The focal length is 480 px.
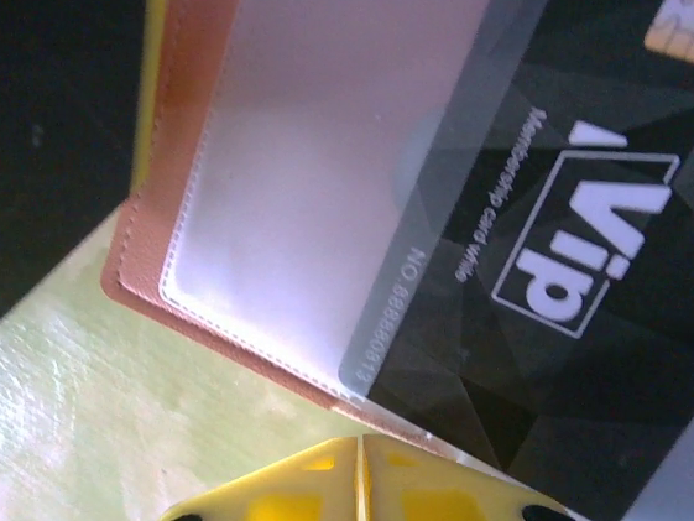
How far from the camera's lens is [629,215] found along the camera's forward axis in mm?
74

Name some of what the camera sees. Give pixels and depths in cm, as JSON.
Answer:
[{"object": "card holder", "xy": [181, 95], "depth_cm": 9.6}]

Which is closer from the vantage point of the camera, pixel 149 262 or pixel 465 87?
pixel 465 87

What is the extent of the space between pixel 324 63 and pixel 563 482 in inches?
3.38

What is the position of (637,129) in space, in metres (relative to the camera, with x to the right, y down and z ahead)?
(0.044, -0.020, 0.071)

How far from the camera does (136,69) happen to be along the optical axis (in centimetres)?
8.3

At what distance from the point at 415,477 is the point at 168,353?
6.7 centimetres

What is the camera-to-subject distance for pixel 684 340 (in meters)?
0.075

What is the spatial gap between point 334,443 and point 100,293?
0.070 meters

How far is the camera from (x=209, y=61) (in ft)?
0.304

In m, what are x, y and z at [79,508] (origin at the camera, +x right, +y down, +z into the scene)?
(-0.073, 0.068, 0.130)

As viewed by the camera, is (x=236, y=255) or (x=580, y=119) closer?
(x=580, y=119)

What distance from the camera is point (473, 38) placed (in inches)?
3.00

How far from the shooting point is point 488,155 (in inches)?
3.11

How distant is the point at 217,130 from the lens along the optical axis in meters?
0.093

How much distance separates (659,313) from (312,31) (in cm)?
7.4

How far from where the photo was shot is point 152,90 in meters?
0.091
